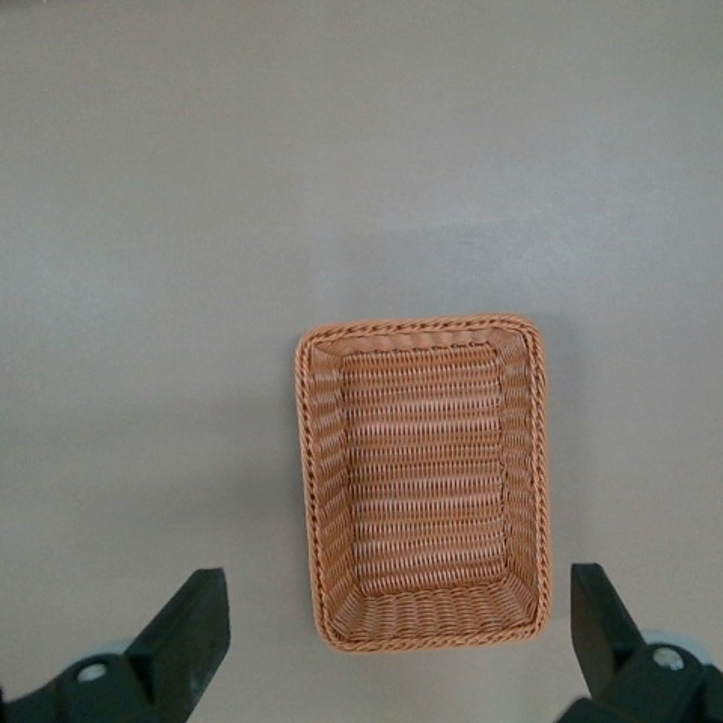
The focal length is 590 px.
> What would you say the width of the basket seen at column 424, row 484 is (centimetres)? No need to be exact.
I'd say 24 centimetres.
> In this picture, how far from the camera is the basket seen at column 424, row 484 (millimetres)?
I'd estimate 636 millimetres.
